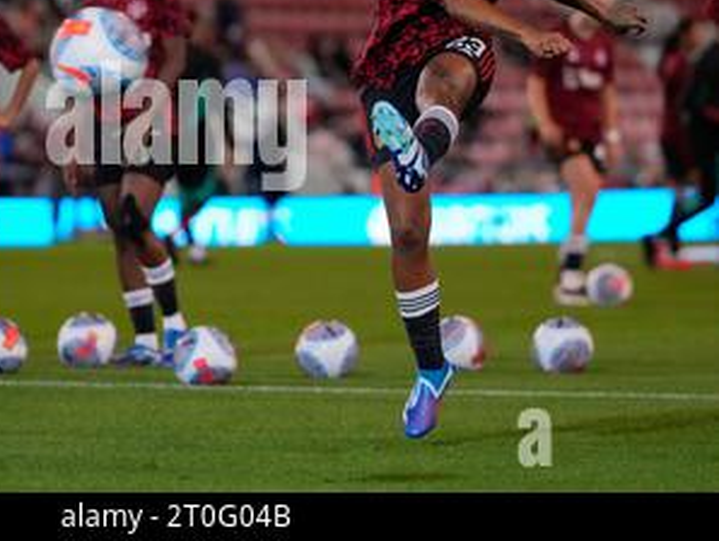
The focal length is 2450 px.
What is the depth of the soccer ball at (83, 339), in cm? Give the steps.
Opposite edges: (56, 339), (117, 339)
True size ≈ 34.2 cm
Apparent size = 117 - 56 = 61 px
Distance = focal length · true size / apparent size = 2450 · 34.2 / 61 = 1373.6 cm
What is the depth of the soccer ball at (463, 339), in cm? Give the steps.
Opposite edges: (463, 315), (463, 370)
True size ≈ 29.7 cm
Apparent size = 370 - 315 = 55 px
Distance = focal length · true size / apparent size = 2450 · 29.7 / 55 = 1323.0 cm
